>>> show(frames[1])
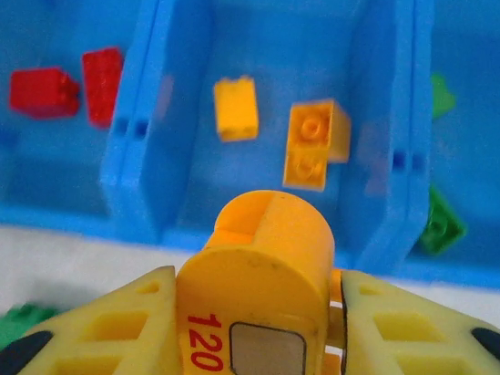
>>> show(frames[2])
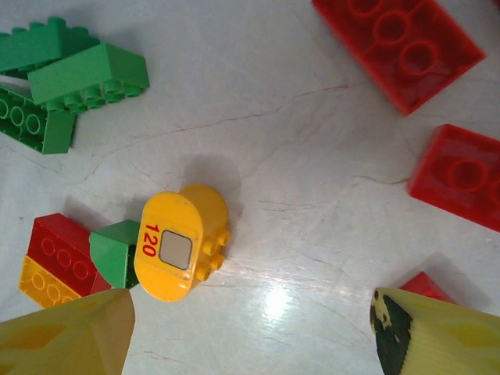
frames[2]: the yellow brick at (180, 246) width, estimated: 0.05 m
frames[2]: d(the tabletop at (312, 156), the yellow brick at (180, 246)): 0.08 m
